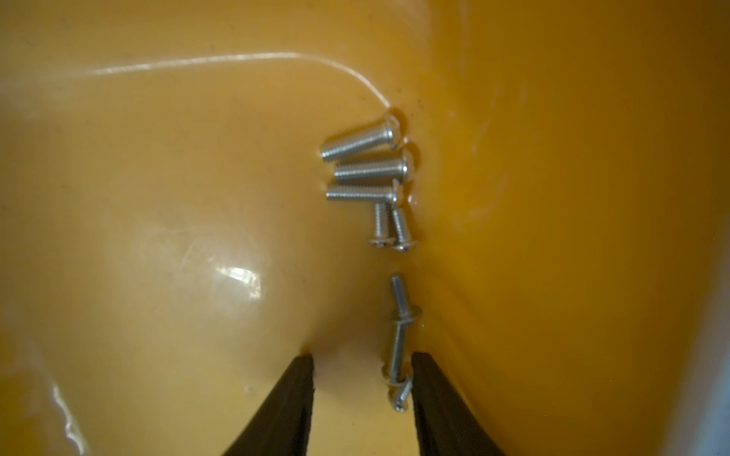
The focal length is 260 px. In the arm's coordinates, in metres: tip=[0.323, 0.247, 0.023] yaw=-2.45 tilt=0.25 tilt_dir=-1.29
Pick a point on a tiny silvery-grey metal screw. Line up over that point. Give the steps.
Tiny silvery-grey metal screw: at (381, 133)
Spot straight below the gripper: (360, 358)
Offset right in the image ~ 0.005 m
Offset up in the image ~ 0.078 m
Image right, in the arm's axes = (cos(yaw), sin(yaw)) = (cos(-2.45), sin(-2.45)) = (-0.770, -0.638)
Image up, in the arm's axes = (-sin(yaw), cos(yaw)) = (0.638, -0.770)
Move = offset right * image right + offset up * image up = 0.005 * (-0.770, -0.638) + 0.078 * (0.638, -0.770) = (0.046, -0.063) m
New position = tip + move = (0.323, 0.247) + (0.046, -0.063) = (0.369, 0.184) m
Distance to move = sqrt(0.046**2 + (-0.063)**2) = 0.078 m
Already lined up (within 0.02 m)? 0.078 >= 0.02, so no
